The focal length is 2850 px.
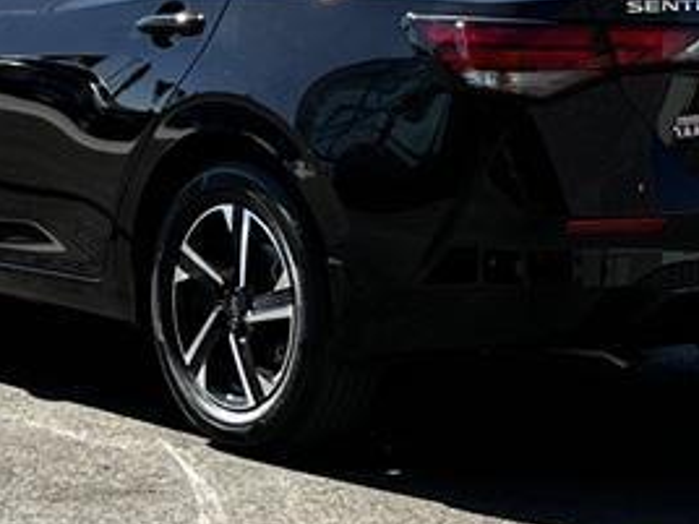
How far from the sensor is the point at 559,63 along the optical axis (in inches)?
246

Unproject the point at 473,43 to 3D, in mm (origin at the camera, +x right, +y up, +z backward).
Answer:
(275, 486, -6319)

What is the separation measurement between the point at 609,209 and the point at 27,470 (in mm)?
1562

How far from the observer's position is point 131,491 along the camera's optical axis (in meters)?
6.59

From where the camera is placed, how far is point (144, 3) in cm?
716

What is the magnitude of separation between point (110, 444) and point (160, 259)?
48 centimetres

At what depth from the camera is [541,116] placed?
248 inches

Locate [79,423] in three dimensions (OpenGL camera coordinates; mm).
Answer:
(-695, -416, -7351)

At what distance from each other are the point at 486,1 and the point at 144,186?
3.95 feet

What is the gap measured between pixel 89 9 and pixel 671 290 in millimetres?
1843

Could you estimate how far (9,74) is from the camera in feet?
24.7

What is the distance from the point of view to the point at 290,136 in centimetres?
665

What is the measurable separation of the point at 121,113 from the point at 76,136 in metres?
0.21

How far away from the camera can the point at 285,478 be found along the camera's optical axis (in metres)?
6.76

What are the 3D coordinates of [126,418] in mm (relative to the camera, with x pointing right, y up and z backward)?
(-579, -406, -7421)

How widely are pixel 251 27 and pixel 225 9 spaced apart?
5.2 inches

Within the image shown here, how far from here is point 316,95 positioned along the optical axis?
21.7 ft

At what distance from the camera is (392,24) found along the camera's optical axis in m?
6.49
